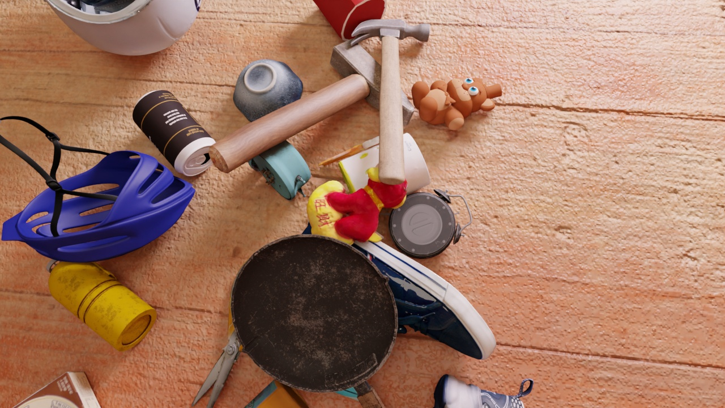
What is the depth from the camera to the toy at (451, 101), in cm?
75.6
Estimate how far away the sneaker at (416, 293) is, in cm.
66.9
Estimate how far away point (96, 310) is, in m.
0.691
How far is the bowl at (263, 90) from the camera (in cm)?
79.8
